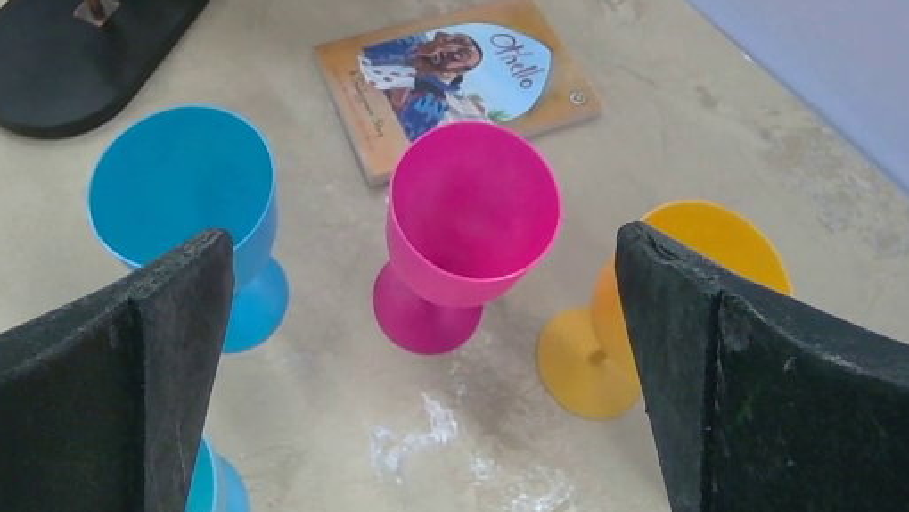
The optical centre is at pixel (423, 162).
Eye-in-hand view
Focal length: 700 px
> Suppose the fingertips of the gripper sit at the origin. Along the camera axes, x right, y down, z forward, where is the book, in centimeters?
[5.7, -9.7, 42.1]
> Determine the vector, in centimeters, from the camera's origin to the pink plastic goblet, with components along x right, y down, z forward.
[2.8, 2.0, 39.1]
